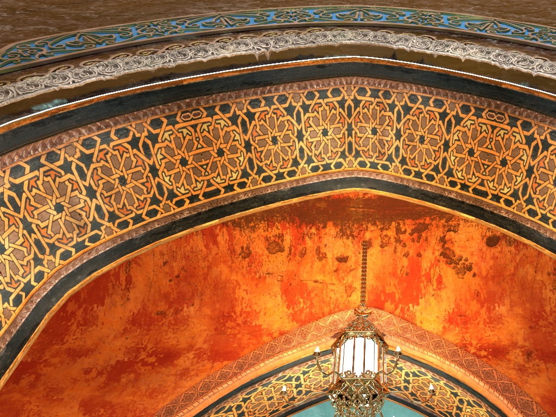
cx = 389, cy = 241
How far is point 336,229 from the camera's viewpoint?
5.35 m

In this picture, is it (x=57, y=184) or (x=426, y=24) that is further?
(x=426, y=24)

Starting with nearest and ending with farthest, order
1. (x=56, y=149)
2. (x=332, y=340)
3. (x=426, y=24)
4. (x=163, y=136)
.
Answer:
(x=56, y=149) → (x=163, y=136) → (x=426, y=24) → (x=332, y=340)

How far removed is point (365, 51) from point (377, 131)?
0.58 m

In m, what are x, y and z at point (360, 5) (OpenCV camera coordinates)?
(-0.30, -2.11, 4.14)

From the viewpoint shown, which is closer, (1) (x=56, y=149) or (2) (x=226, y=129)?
(1) (x=56, y=149)

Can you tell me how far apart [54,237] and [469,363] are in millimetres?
3975

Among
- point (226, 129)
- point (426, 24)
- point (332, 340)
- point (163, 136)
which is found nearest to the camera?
point (163, 136)

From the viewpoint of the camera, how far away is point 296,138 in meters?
3.49

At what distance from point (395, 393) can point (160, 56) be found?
4.55 m

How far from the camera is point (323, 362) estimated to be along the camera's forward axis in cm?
542

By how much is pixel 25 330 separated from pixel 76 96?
53.9 inches

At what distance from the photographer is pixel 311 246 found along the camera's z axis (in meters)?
5.43

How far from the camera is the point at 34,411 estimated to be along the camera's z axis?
457 cm

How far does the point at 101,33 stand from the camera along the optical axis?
3458 millimetres

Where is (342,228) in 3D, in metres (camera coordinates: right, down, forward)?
(-0.54, -0.15, 5.34)

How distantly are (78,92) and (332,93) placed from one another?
156 cm

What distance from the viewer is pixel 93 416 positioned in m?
4.54

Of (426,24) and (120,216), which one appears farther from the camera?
(426,24)

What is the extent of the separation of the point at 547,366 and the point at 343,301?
2.42 meters

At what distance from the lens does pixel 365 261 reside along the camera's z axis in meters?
4.98

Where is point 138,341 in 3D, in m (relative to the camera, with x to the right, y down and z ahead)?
(-2.80, 1.12, 5.19)

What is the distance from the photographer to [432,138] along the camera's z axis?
3.45 meters
